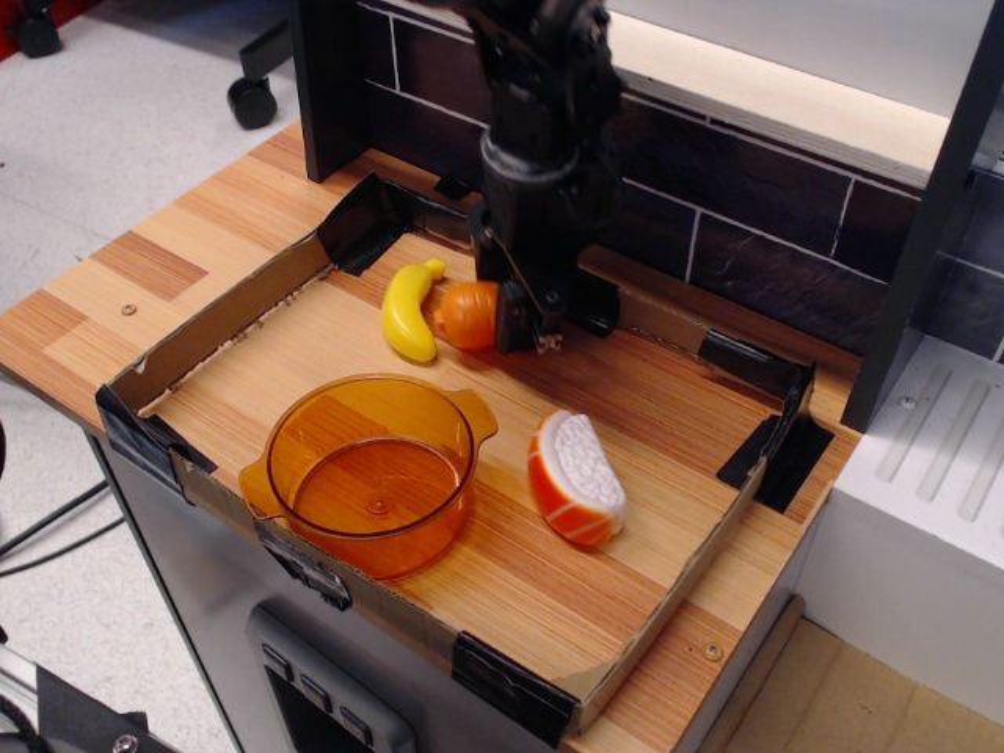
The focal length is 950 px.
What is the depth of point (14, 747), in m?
0.256
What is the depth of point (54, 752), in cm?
25.5
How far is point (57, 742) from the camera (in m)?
0.257
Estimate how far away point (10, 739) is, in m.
0.258
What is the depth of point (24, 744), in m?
0.257
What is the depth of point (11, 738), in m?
0.258
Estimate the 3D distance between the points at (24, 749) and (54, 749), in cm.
0.8
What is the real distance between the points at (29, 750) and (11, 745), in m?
0.005
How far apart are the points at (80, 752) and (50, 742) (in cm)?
0.9
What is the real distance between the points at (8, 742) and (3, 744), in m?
0.001
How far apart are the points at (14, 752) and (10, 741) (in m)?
0.004
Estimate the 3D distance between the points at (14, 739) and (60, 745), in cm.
1.3
